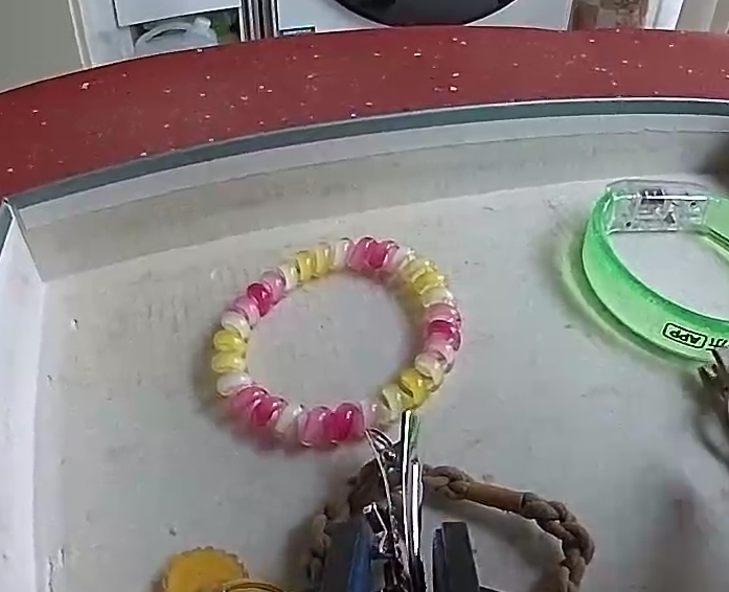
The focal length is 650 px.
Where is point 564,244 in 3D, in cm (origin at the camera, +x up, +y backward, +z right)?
(1.8, -20.8, 6.6)

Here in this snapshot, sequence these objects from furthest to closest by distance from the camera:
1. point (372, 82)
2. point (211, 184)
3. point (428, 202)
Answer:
point (372, 82), point (428, 202), point (211, 184)

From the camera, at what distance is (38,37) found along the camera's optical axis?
29.12 inches

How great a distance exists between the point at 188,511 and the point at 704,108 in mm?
234

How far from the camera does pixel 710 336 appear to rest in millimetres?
163

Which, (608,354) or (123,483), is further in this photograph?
(608,354)

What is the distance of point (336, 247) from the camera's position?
0.195 metres

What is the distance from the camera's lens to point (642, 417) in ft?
0.518

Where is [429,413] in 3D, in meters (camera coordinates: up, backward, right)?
(-0.029, -0.160, 0.016)

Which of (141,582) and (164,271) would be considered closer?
(141,582)

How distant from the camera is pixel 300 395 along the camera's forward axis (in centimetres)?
16.4

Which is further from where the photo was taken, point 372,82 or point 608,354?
point 372,82

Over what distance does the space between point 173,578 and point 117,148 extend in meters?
0.201

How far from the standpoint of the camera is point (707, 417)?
0.157 meters

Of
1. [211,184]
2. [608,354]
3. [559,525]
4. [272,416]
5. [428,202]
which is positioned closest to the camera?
[559,525]

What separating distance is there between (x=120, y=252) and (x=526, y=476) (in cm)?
14.3

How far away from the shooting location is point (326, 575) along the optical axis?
96mm

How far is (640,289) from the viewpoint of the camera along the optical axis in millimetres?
174

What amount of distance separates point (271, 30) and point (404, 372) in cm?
98.4

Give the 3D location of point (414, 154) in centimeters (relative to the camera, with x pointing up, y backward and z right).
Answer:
(4.7, -21.1, 1.6)

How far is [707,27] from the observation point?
3.438 feet

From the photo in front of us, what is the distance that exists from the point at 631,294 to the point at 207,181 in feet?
0.433
